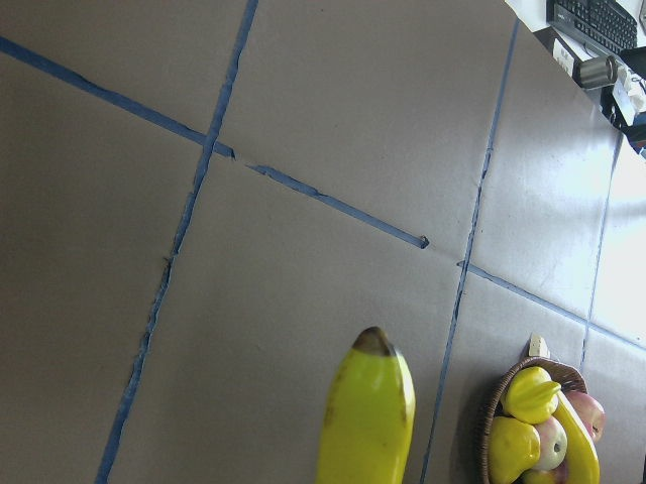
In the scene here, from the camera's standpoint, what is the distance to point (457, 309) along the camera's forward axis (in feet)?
2.086

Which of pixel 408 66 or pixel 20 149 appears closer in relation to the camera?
pixel 20 149

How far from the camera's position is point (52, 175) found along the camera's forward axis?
0.342m

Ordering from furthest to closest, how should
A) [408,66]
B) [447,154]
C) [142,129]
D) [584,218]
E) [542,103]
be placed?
1. [584,218]
2. [542,103]
3. [447,154]
4. [408,66]
5. [142,129]

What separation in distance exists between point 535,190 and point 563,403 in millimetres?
329

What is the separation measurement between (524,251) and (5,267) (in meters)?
0.677

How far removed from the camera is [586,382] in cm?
88.1

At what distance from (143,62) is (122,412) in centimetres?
28.3

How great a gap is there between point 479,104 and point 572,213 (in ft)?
1.042

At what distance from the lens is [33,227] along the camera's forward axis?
0.335 m

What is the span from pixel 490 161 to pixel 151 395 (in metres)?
0.538

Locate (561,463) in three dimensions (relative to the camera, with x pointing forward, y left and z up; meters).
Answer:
(0.667, -0.340, -0.312)

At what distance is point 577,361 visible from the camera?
0.857 m

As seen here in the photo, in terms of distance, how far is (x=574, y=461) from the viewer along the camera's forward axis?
26.00 inches

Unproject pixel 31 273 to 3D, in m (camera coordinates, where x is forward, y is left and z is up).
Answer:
(0.335, 0.208, -0.021)

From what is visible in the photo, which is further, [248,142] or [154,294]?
[248,142]

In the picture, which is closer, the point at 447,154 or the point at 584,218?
the point at 447,154

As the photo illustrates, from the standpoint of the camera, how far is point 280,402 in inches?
18.31

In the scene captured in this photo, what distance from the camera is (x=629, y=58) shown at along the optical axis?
0.879 metres

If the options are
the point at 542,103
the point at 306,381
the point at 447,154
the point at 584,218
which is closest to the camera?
the point at 306,381

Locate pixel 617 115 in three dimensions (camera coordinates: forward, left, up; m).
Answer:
(1.117, -0.702, 0.309)

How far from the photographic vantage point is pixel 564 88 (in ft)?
2.665

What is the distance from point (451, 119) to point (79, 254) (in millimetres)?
477
